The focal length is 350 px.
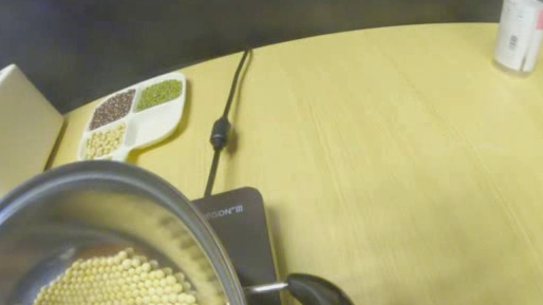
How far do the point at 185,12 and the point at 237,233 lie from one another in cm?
37.6

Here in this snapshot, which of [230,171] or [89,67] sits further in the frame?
[89,67]

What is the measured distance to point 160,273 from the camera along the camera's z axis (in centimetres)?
19.4

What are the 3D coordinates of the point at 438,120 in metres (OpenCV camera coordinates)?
(0.176, -0.046, 0.332)

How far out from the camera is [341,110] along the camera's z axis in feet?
1.209

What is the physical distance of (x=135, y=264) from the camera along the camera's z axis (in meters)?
0.201

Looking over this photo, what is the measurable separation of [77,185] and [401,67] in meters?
0.395

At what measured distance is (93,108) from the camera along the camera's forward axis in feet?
1.597

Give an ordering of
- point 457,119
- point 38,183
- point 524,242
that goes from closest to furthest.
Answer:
point 38,183 → point 524,242 → point 457,119

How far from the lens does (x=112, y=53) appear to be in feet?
1.478

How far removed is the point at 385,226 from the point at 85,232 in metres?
0.232

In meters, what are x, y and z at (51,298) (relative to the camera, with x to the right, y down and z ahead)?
(-0.172, 0.111, 0.194)

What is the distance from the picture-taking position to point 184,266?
18.5 centimetres

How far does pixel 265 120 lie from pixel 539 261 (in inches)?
12.48

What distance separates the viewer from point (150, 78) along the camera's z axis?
505 millimetres

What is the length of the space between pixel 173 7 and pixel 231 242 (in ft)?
1.258

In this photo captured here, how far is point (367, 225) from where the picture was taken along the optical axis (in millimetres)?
263

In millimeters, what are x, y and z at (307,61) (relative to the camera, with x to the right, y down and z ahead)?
(47, -145, 453)

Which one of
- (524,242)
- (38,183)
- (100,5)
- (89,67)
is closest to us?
(38,183)

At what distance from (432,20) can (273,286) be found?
545mm

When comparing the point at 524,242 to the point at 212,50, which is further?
the point at 212,50

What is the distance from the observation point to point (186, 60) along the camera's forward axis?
498mm

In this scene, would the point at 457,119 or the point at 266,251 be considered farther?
the point at 457,119
